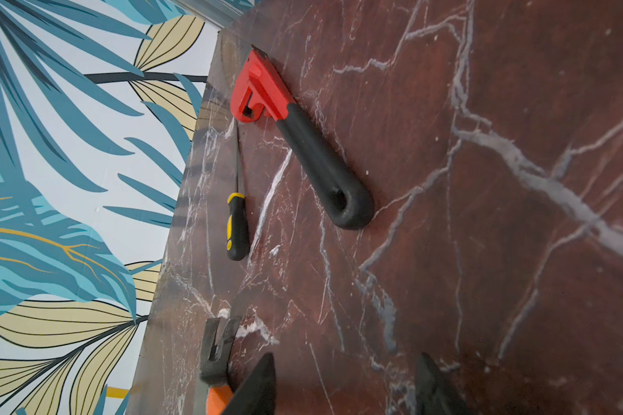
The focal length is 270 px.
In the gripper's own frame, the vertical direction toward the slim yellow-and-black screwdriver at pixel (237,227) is down.
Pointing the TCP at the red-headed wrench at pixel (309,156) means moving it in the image up.
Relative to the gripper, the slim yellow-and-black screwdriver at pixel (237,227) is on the left.
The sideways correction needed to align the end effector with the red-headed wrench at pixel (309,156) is 2 centimetres to the left.
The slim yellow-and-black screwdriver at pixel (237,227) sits 24 centimetres from the camera.
